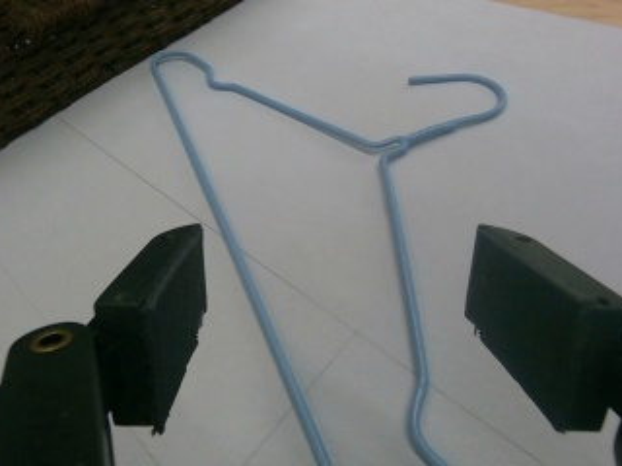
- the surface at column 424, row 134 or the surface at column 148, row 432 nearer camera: The surface at column 148, row 432
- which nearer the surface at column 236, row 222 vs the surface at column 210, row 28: The surface at column 236, row 222
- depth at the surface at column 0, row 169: 28.4 centimeters
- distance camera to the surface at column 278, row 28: 35.8 centimeters
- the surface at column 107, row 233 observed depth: 23.8 centimeters
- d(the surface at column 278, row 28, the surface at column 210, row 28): 6.4 centimeters
